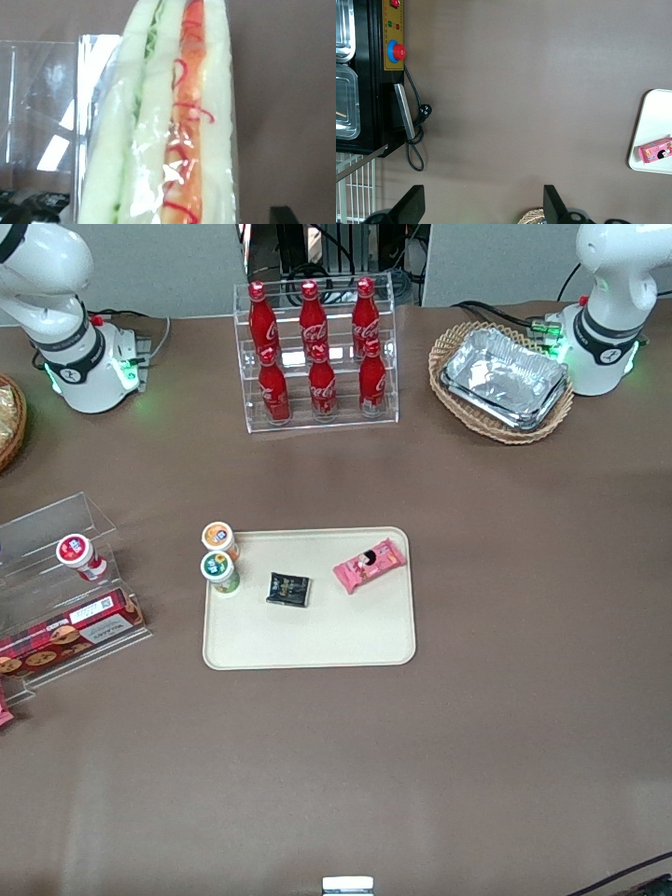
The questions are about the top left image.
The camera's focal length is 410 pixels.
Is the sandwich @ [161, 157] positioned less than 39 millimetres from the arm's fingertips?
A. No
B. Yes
B

